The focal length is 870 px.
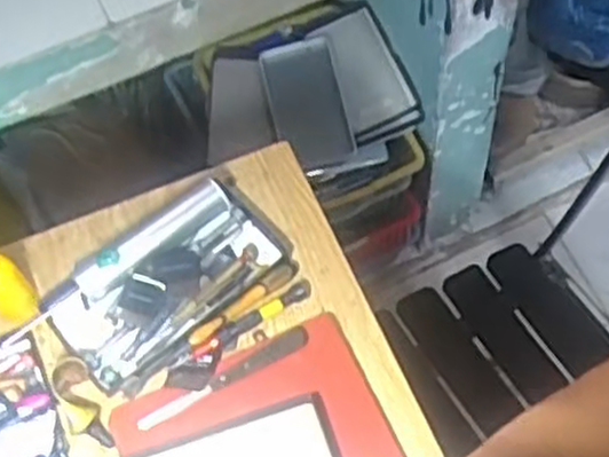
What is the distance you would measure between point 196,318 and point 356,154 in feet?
1.623

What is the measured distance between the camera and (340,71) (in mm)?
1152

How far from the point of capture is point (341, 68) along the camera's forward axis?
3.787 ft

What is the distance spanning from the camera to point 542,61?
4.530 feet

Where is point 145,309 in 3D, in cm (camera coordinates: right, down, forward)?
(-12.8, 6.6, 71.0)

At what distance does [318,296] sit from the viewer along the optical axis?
727 millimetres

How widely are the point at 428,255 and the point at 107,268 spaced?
80.1cm

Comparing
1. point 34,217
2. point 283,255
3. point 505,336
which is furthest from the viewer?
point 34,217

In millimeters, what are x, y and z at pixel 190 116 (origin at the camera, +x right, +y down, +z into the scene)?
(-159, -157, 1234)

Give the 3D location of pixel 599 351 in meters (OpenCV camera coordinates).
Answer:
(0.333, 0.138, 0.965)

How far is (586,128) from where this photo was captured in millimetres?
1426

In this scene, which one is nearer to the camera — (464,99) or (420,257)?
(464,99)

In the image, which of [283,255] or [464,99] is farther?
[464,99]

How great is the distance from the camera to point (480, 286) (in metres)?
0.987

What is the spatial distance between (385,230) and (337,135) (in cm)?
17.0

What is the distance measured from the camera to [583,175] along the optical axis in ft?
4.788

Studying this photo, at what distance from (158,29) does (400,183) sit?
1.603 ft

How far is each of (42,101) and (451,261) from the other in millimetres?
850

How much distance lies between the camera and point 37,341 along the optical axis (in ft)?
2.340

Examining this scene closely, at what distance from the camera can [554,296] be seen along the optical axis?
988mm

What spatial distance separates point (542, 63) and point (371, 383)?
2.806 feet

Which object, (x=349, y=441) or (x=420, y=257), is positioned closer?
(x=349, y=441)

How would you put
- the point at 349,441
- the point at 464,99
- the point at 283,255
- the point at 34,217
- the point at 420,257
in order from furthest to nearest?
the point at 420,257 > the point at 34,217 > the point at 464,99 > the point at 283,255 > the point at 349,441
